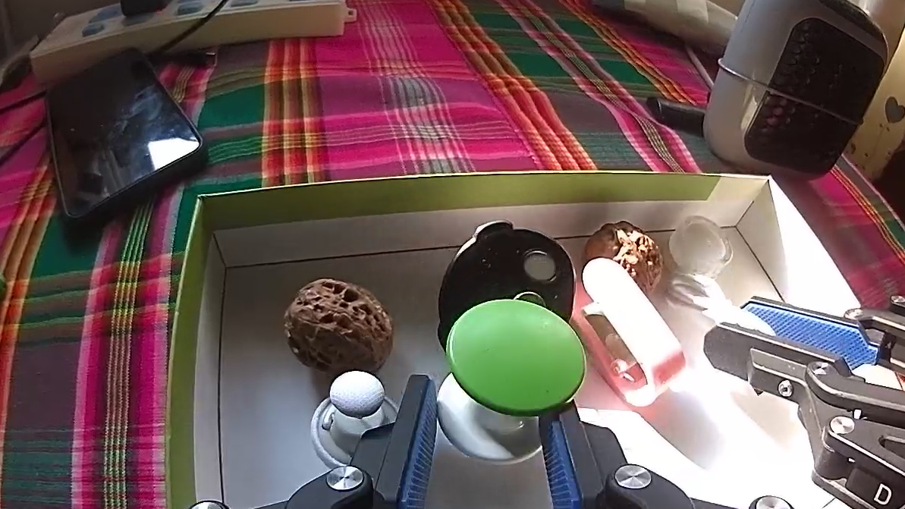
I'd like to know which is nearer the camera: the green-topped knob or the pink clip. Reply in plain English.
The nearer one is the green-topped knob.

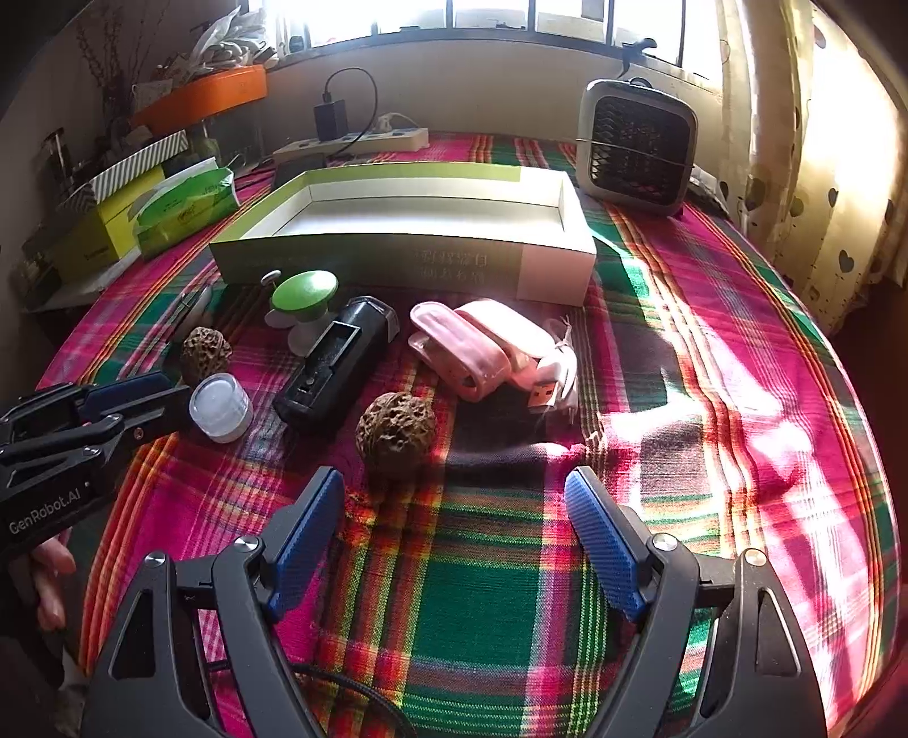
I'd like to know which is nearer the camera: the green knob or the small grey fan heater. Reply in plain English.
The nearer one is the green knob.

